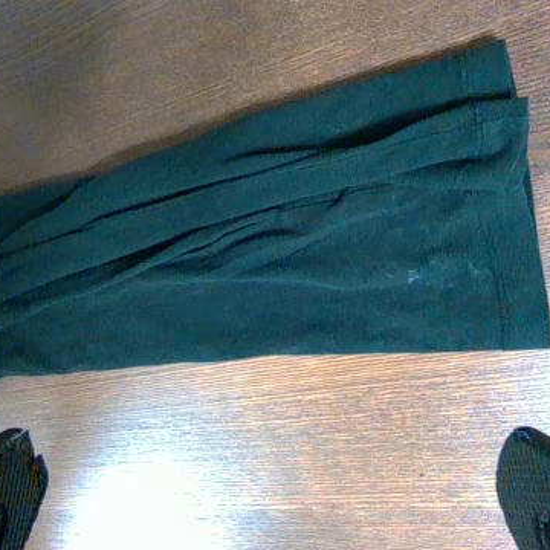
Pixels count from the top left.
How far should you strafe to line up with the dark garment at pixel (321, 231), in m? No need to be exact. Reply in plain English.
The lateral move that lines the hand up with the dark garment at pixel (321, 231) is 0.03 metres to the right.

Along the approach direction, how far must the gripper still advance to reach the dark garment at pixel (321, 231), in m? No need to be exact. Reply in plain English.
Along the tool axis, the dark garment at pixel (321, 231) sits beyond the tool tip by 0.21 metres.

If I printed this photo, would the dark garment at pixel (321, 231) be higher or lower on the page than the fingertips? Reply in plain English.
In the photo, the dark garment at pixel (321, 231) appears higher than the fingertips.

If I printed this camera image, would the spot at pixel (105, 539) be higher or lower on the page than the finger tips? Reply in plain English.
In the camera image, the spot at pixel (105, 539) appears lower than the finger tips.

